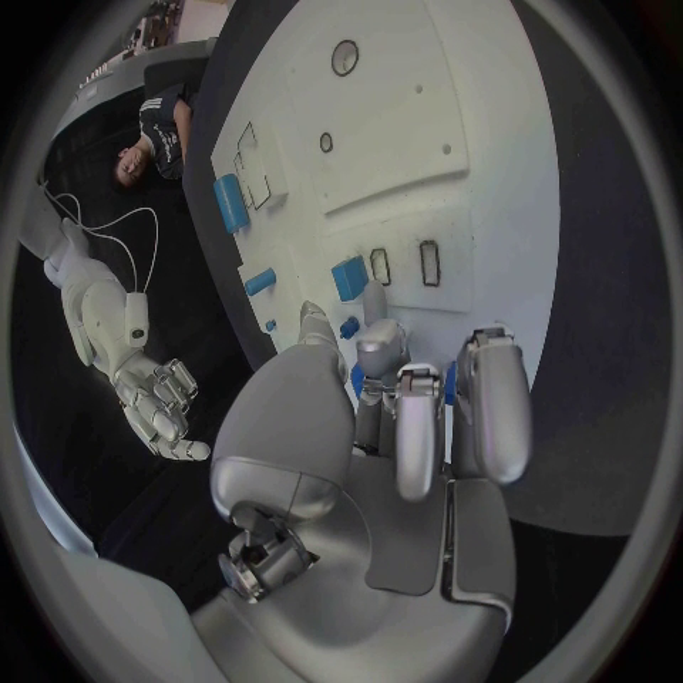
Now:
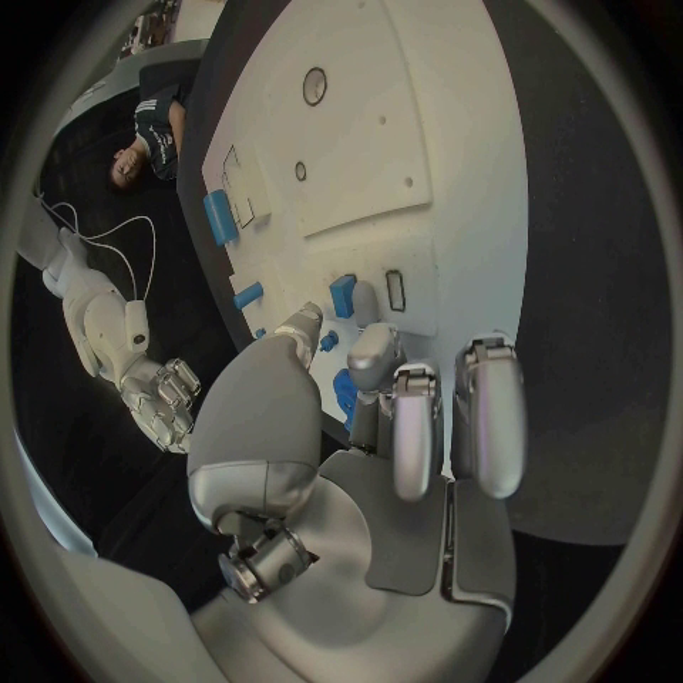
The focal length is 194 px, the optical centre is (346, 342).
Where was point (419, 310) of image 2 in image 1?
[454, 285]
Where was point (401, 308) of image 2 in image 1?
[435, 282]
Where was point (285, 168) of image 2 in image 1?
[308, 142]
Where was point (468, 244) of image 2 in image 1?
[504, 213]
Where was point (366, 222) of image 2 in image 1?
[397, 193]
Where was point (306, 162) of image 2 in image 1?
[333, 133]
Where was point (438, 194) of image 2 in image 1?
[475, 162]
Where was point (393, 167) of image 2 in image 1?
[430, 134]
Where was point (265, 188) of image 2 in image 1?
[282, 166]
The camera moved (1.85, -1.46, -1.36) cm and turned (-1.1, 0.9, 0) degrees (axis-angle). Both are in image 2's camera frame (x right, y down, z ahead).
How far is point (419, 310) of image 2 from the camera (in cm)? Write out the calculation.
Same point in image 1: (454, 285)
Lens distortion: too large to triangulate
Depth ≈ 12.6 cm
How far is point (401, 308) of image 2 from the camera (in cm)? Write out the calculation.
Same point in image 1: (435, 282)
Lens distortion: too large to triangulate
Depth ≈ 13.3 cm
